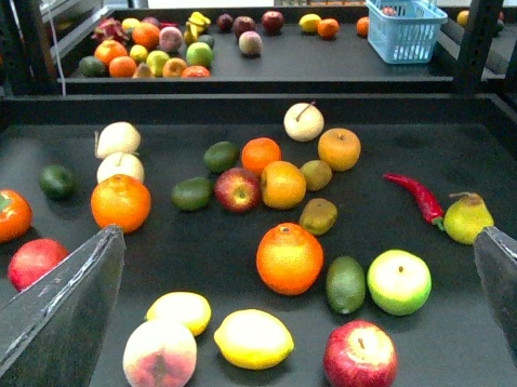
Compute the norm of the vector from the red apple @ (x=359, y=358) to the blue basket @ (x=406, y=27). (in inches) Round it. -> 46 in.
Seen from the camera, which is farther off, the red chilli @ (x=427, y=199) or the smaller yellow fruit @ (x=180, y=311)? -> The red chilli.
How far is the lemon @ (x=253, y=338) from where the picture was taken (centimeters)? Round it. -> 51 cm.
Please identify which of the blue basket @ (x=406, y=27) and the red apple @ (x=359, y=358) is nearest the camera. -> The red apple.
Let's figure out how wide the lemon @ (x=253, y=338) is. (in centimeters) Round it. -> 8 cm.
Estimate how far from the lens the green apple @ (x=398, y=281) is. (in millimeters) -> 563 mm.
